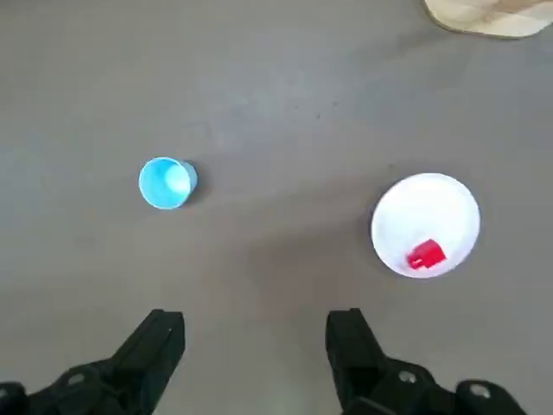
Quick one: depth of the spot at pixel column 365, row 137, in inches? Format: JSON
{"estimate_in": 21.8}

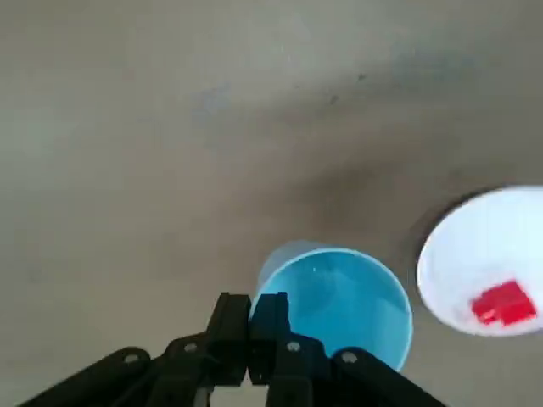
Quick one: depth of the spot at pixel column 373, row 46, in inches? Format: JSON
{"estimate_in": 11.8}

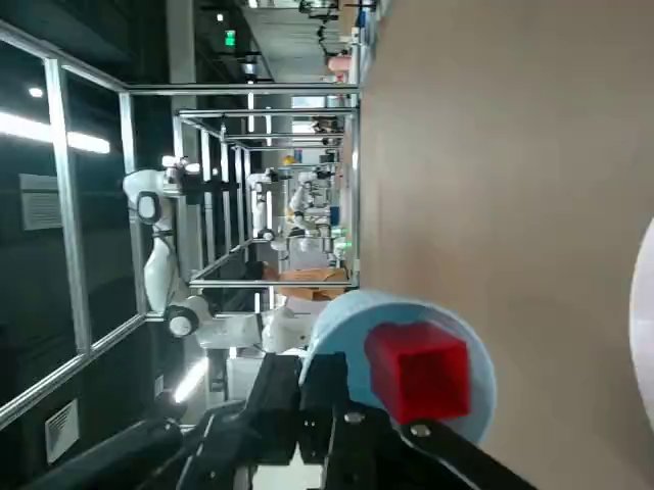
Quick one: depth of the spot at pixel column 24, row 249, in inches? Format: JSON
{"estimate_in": 133.8}

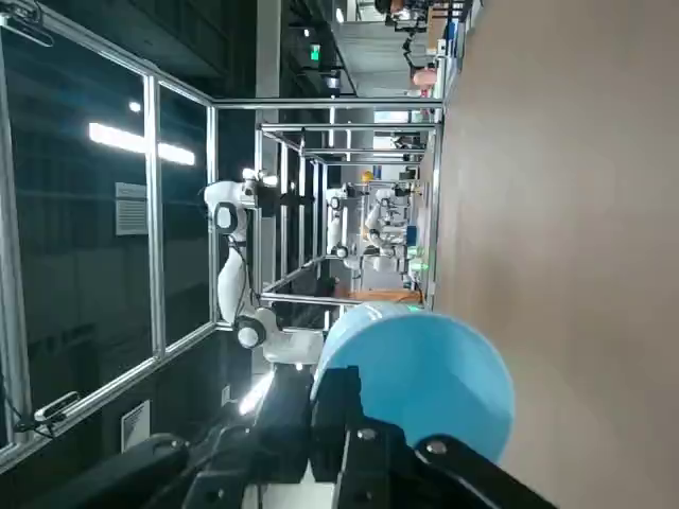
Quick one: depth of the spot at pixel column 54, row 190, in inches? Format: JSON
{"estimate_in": 125.4}

